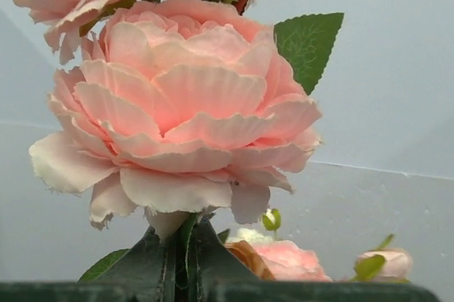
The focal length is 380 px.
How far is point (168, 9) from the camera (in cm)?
10.1
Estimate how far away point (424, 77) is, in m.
0.54
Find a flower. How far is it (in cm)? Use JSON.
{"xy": [182, 107], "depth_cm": 9.1}
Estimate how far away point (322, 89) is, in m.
0.59
